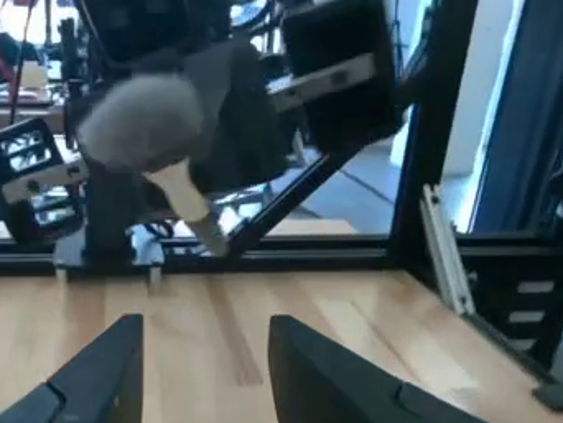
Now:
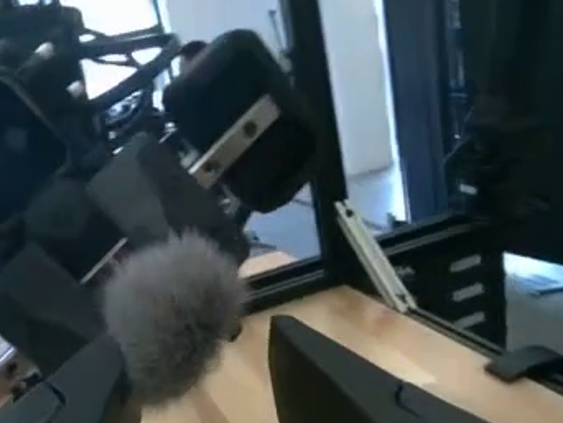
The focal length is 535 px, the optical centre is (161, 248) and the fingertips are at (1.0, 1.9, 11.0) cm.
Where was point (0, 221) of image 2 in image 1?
[119, 61]
